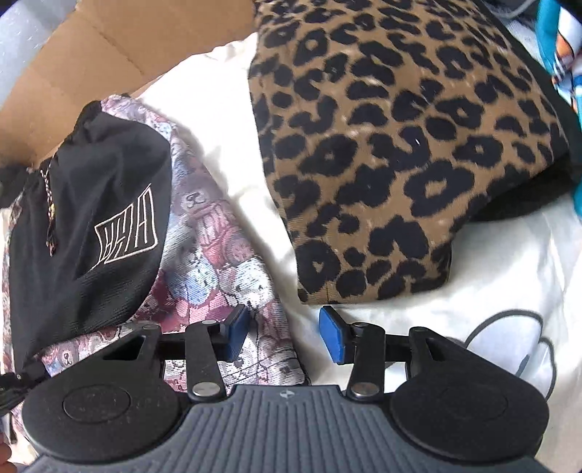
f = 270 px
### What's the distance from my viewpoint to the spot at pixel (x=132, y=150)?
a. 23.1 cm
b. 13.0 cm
a. 23.1 cm

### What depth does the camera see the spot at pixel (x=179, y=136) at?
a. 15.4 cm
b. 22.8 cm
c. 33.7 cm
b. 22.8 cm

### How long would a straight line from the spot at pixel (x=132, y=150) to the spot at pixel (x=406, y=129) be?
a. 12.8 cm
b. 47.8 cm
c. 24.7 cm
c. 24.7 cm

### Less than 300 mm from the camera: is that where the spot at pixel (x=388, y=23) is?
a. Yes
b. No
a. Yes

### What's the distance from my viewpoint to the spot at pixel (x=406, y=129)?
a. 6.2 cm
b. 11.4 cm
b. 11.4 cm

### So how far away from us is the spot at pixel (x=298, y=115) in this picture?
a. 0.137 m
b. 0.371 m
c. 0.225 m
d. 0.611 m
a. 0.137 m

